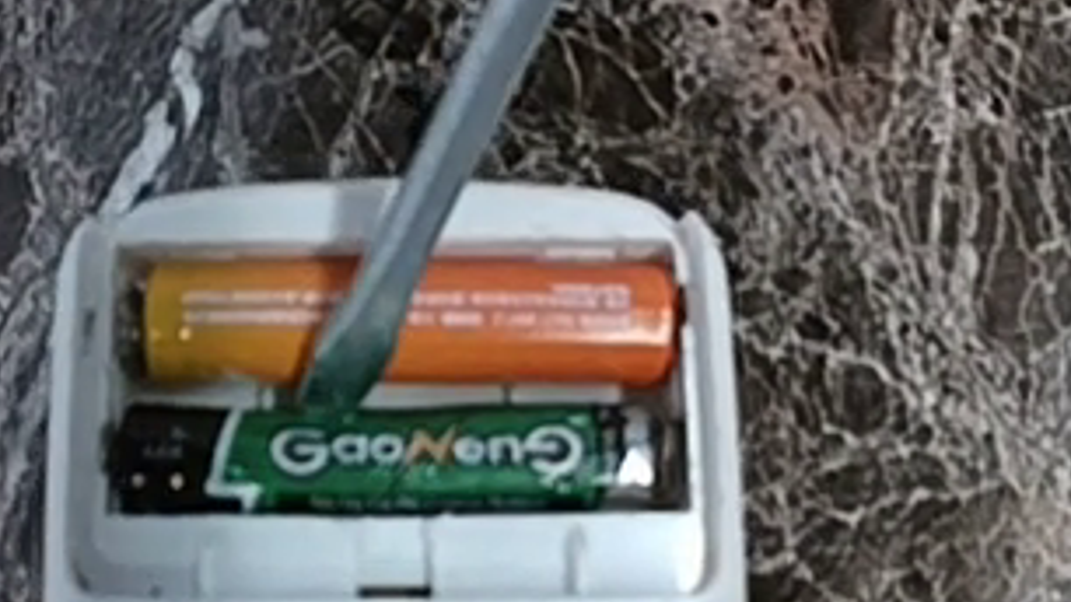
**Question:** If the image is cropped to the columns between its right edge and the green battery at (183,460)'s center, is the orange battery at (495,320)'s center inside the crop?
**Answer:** yes

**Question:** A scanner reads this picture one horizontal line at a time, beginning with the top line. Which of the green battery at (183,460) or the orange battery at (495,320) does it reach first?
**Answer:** the orange battery

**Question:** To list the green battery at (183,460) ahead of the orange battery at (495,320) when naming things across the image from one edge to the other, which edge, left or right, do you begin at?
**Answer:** left

